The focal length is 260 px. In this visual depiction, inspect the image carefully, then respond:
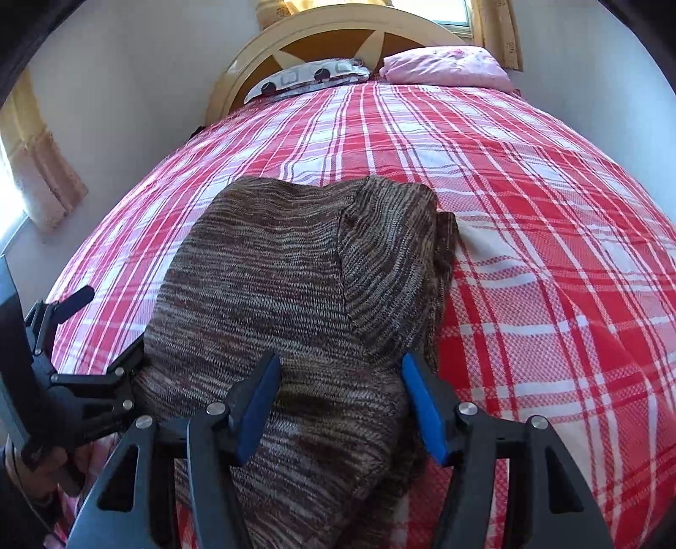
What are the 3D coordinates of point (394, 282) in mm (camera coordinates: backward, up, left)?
(-130, 4, -28)

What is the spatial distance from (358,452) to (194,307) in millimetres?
131

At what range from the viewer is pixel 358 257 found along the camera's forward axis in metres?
0.142

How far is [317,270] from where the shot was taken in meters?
0.144

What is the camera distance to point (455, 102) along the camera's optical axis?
1.657 ft

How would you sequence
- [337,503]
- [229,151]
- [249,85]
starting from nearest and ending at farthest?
1. [337,503]
2. [229,151]
3. [249,85]

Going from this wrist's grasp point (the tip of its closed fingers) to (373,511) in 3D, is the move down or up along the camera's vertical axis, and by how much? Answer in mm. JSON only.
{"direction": "down", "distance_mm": 58}

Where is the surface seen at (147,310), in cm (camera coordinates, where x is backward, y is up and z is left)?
(-20.9, -2.1, 19.6)

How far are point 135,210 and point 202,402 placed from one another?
1.949 ft

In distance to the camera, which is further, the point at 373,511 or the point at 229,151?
the point at 229,151

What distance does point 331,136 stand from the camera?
408mm

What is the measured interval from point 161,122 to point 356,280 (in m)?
2.361

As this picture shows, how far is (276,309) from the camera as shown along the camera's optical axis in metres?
0.136

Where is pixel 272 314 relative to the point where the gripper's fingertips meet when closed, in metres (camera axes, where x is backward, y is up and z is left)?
(-0.007, 0.023, 0.038)

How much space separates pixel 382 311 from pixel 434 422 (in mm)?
62

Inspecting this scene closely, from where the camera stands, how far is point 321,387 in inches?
4.23

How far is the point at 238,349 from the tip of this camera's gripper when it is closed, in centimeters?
5.7

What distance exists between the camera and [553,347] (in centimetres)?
10.8

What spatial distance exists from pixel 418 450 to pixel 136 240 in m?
0.473

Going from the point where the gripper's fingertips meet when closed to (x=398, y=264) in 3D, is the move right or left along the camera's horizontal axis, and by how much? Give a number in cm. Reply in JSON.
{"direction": "right", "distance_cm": 3.0}

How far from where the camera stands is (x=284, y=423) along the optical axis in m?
0.101

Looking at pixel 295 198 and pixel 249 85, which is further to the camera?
pixel 249 85

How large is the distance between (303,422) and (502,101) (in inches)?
36.60

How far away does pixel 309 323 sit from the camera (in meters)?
0.129

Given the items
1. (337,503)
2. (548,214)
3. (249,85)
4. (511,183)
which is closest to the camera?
(337,503)

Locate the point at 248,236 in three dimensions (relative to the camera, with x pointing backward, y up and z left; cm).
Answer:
(-17.8, 3.9, 6.7)

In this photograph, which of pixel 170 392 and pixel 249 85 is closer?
pixel 170 392
